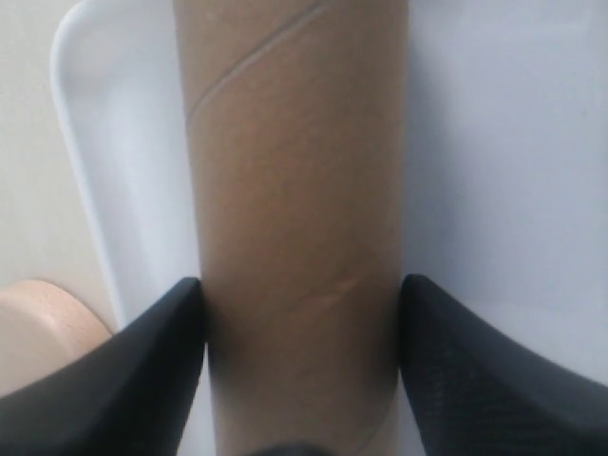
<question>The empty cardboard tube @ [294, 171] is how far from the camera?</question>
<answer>approx. 9.2 centimetres</answer>
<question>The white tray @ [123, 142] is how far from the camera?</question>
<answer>approx. 17.8 centimetres</answer>
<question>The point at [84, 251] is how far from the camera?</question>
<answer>approx. 20.9 centimetres</answer>
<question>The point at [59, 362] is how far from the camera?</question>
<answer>approx. 21.5 centimetres</answer>
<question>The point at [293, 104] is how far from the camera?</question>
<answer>approx. 8.9 centimetres</answer>
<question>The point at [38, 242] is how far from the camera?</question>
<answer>approx. 22.6 centimetres</answer>
